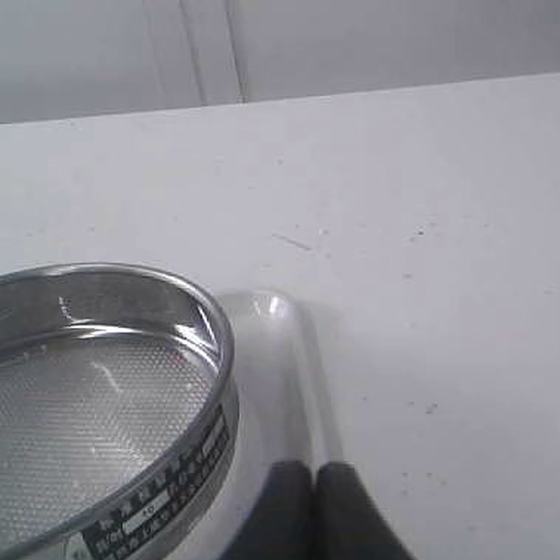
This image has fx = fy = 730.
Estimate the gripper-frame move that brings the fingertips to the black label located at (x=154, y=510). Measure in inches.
2.2 in left; 3.4 in down; 5.1 in forward
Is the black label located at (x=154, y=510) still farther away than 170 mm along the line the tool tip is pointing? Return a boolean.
False
